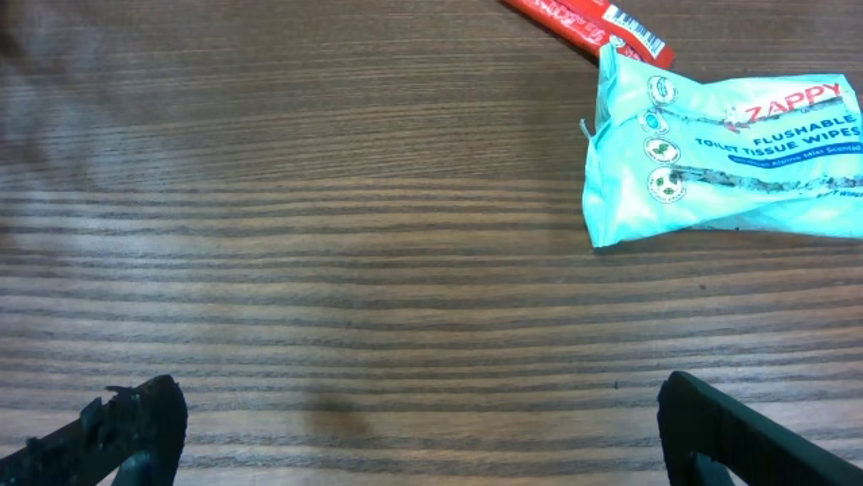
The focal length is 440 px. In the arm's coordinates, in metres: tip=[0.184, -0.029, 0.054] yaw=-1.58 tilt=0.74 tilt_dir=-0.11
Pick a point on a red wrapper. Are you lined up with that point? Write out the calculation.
Red wrapper: at (588, 20)
Going straight down, the gripper lands at: (413, 387)
Offset right in the picture ≈ 0.078 m
Offset up in the picture ≈ 0.165 m
Picture right, in the arm's axes = (cos(yaw), sin(yaw)) = (cos(-1.58), sin(-1.58)) = (-0.009, -1.000)
Picture up, in the arm's axes = (-sin(yaw), cos(yaw)) = (1.000, -0.009)
Move = offset right × picture right + offset up × picture up = 0.078 × (-0.009, -1.000) + 0.165 × (1.000, -0.009) = (0.164, -0.079) m
Goal = tip + move = (0.184, -0.029) + (0.164, -0.079) = (0.348, -0.108) m
Distance to move = √(0.164² + (-0.079)²) = 0.182 m
Lined up (within 0.02 m)? 0.182 ≥ 0.02, so no
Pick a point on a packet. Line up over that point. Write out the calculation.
Packet: at (730, 154)
Going straight down, the gripper lands at: (413, 387)
Offset right in the picture ≈ 0.121 m
Offset up in the picture ≈ 0.088 m
Picture right, in the arm's axes = (cos(yaw), sin(yaw)) = (cos(-1.58), sin(-1.58)) = (-0.009, -1.000)
Picture up, in the arm's axes = (-sin(yaw), cos(yaw)) = (1.000, -0.009)
Move = offset right × picture right + offset up × picture up = 0.121 × (-0.009, -1.000) + 0.088 × (1.000, -0.009) = (0.087, -0.122) m
Goal = tip + move = (0.184, -0.029) + (0.087, -0.122) = (0.271, -0.151) m
Distance to move = √(0.087² + (-0.122)²) = 0.150 m
Lined up before the move (within 0.02 m)? 0.150 ≥ 0.02, so no
